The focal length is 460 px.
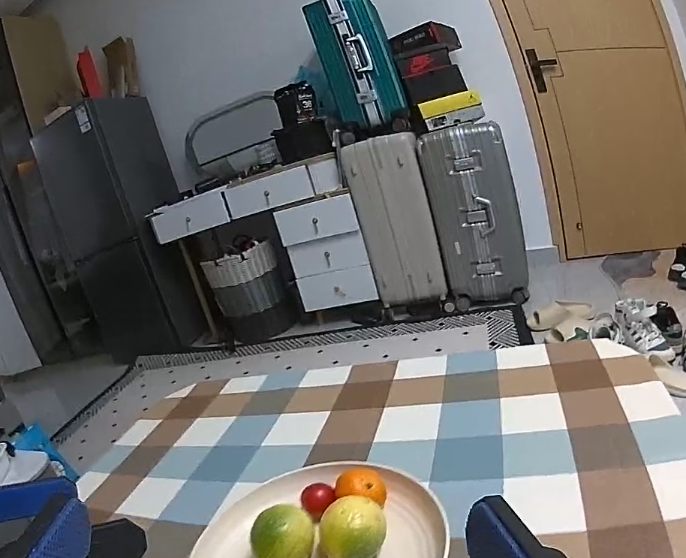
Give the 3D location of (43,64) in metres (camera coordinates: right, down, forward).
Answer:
(-1.735, -1.450, 2.200)

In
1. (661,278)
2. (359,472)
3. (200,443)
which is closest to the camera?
(359,472)

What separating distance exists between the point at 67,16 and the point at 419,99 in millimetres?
2359

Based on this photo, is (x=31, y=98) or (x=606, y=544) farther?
(x=31, y=98)

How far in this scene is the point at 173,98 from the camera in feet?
7.741

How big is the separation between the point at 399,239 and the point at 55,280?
2.091 metres

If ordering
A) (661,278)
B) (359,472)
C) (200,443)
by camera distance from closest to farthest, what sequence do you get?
(359,472) → (200,443) → (661,278)

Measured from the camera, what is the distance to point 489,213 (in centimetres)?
172.0

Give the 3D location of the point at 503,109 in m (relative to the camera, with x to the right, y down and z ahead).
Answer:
(0.783, -0.843, 2.044)

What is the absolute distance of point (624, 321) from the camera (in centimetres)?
119.1

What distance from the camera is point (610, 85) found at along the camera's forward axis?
185.4 centimetres

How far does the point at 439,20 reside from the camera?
1966 mm

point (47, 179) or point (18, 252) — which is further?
point (18, 252)

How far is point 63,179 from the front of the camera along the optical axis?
6.834 ft

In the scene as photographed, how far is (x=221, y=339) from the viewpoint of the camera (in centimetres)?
228.8

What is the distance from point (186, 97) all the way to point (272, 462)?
2390 millimetres

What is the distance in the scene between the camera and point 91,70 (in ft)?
7.129

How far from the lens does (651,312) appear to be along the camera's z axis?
117.7 centimetres

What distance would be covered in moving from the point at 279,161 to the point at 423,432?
1.812 m

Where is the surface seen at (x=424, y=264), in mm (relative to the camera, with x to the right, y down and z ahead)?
(333, -64, 1879)

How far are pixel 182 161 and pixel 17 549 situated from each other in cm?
265.0

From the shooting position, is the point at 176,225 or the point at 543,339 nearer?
the point at 543,339

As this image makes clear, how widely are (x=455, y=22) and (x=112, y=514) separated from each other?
2312 mm
